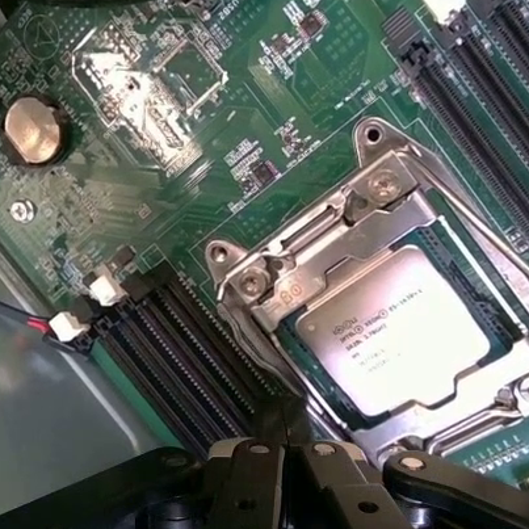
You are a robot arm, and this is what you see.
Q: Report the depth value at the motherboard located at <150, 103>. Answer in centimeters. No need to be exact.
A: 15 centimeters
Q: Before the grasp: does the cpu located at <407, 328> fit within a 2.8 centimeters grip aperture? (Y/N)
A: N
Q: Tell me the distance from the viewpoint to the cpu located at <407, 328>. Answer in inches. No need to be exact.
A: 6 inches
